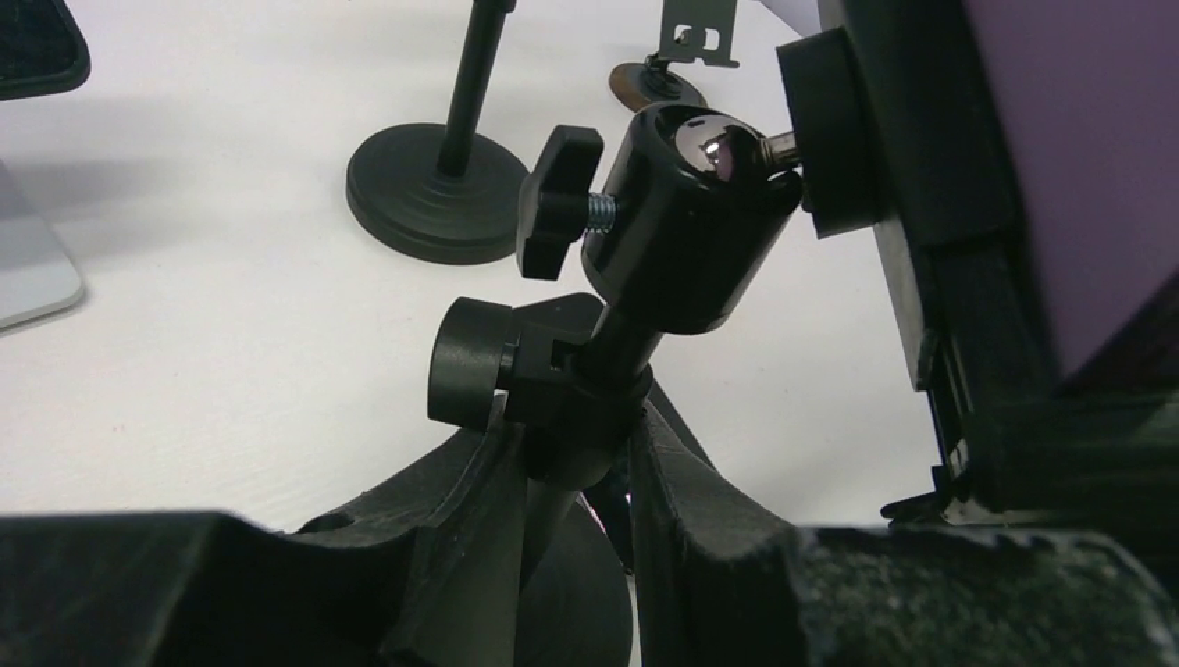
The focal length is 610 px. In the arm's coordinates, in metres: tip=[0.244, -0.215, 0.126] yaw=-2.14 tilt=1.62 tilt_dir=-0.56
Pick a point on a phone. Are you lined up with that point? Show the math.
Phone: at (42, 45)
Going straight down, the gripper lands at: (578, 407)
Offset right in the image: about -0.195 m
Offset up in the image: about 0.133 m
Image right, in the arm's axes = (cos(yaw), sin(yaw)) = (cos(-2.14), sin(-2.14)) = (-0.539, -0.842)
Image up, in the arm's axes = (-sin(yaw), cos(yaw)) = (0.842, -0.539)
Move = offset right * image right + offset up * image up = -0.195 * (-0.539, -0.842) + 0.133 * (0.842, -0.539) = (0.217, 0.093) m
Goal = tip + move = (0.244, -0.215) + (0.217, 0.093) = (0.461, -0.122) m
Length of the move = sqrt(0.217^2 + 0.093^2) = 0.236 m
Lined up (within 0.02 m)? 0.236 >= 0.02, so no
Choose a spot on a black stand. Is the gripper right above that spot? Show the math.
Black stand: at (435, 179)
Going straight down, the gripper lands at: (578, 407)
Offset right in the image: about -0.063 m
Offset up in the image: about 0.209 m
Image right, in the arm's axes = (cos(yaw), sin(yaw)) = (cos(-2.14), sin(-2.14)) = (-0.539, -0.842)
Image up, in the arm's axes = (-sin(yaw), cos(yaw)) = (0.842, -0.539)
Move = offset right * image right + offset up * image up = -0.063 * (-0.539, -0.842) + 0.209 * (0.842, -0.539) = (0.210, -0.060) m
Goal = tip + move = (0.244, -0.215) + (0.210, -0.060) = (0.454, -0.275) m
Length of the move = sqrt(0.210^2 + (-0.060)^2) = 0.218 m
Lined up (within 0.02 m)? 0.218 >= 0.02, so no
